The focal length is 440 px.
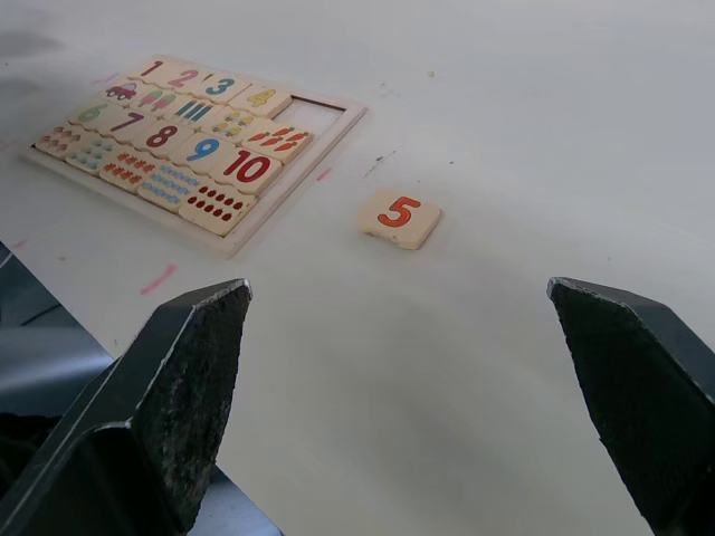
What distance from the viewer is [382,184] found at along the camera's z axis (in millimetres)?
225

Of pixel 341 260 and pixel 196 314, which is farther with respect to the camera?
pixel 341 260

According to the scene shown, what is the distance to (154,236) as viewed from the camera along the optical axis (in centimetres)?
22.5

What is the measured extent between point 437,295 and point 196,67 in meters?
0.263

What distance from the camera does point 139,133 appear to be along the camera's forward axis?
0.278 metres

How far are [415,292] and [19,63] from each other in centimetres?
42.2

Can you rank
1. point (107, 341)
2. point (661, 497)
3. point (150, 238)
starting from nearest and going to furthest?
1. point (661, 497)
2. point (107, 341)
3. point (150, 238)

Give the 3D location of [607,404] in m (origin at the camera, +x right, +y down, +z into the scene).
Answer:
(0.047, 0.026, 0.079)

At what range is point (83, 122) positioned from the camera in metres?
0.298

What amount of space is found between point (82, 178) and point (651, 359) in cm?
29.9

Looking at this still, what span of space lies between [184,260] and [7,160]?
7.27 inches

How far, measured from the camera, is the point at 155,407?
59 mm

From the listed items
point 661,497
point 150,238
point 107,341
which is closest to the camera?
point 661,497

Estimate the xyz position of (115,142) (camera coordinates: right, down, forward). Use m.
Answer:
(-0.154, -0.080, 0.276)

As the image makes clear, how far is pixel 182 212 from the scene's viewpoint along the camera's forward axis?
22.9 centimetres

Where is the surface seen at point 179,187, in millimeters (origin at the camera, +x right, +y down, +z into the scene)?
(-98, -45, 241)

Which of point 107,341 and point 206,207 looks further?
point 206,207

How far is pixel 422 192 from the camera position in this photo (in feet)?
0.715

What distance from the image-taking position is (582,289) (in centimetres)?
8.8

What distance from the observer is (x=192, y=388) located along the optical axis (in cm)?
6.9

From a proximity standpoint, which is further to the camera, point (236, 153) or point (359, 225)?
point (236, 153)

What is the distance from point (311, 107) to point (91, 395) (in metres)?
0.245
